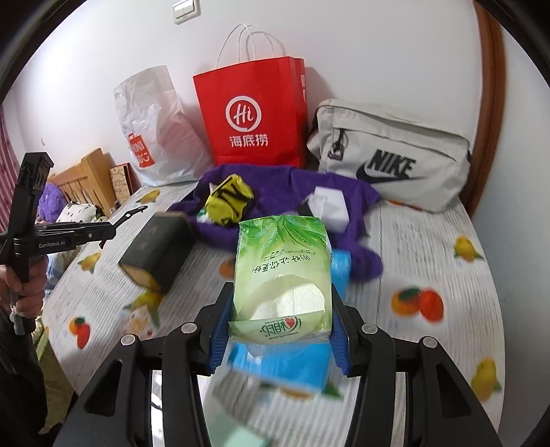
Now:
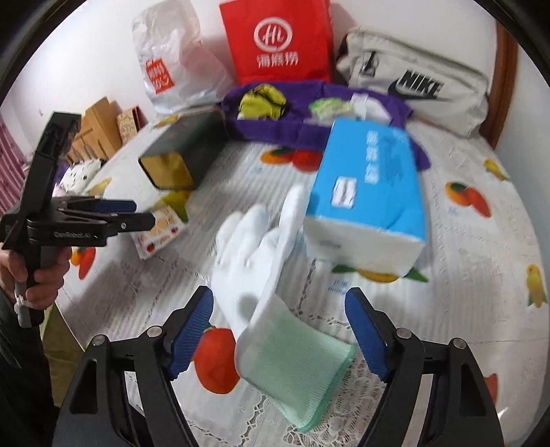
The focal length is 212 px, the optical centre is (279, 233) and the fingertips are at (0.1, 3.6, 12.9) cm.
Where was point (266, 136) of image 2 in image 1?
[225, 245]
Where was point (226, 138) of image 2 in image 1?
[193, 240]
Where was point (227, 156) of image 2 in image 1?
[193, 260]
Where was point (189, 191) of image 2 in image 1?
[161, 295]
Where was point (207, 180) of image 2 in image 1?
[175, 285]
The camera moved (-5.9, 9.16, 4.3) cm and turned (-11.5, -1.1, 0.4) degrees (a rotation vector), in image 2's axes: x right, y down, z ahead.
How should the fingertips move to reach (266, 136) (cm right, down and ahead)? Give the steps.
Same point in image 1: (225, 245)
Lens distortion: too large to triangulate
Estimated depth ≈ 27.8 cm
Right of the camera ≈ -1.8 cm
Down from the camera ≈ -13.8 cm
Offset = (right, down, depth) − fingertips = (-1.8, -13.8, 27.8) − (0.1, 3.6, 12.9) = (-1.9, -17.4, 14.9) cm
Would closing now pinch that exact spot? no
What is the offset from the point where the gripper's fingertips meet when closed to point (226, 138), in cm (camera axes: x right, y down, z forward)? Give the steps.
Same point in image 1: (193, 240)
Lens distortion: too large to triangulate
Estimated depth ≈ 29.4 cm
Right of the camera ≈ -8.2 cm
Down from the camera ≈ -14.5 cm
Offset = (right, down, depth) − fingertips = (-8.2, -14.5, 29.4) − (0.1, 3.6, 12.9) = (-8.3, -18.1, 16.5) cm
Would closing now pinch that exact spot? no
